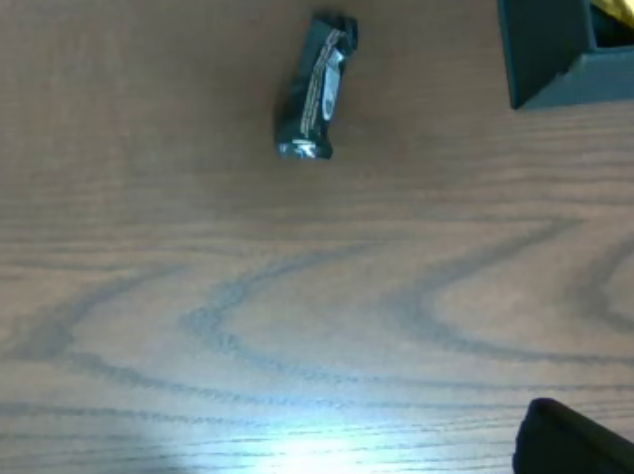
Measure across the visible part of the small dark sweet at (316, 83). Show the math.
Actual size ≈ 8.1 cm
Opposite edges: (300, 158), (332, 15)
Size in pixels = √((332 - 300)² + (158 - 15)²) = 147 px
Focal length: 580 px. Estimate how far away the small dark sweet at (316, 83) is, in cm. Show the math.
Distance from the camera = focal length × actual size / size in pixels = 580 × 8.1 / 147 = 32.0 cm
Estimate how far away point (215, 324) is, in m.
0.320
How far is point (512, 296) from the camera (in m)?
0.309
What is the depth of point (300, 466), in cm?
30.9
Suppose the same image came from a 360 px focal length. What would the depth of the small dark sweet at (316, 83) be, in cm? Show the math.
Distance from the camera = focal length × actual size / size in pixels = 360 × 8.1 / 147 = 19.8 cm
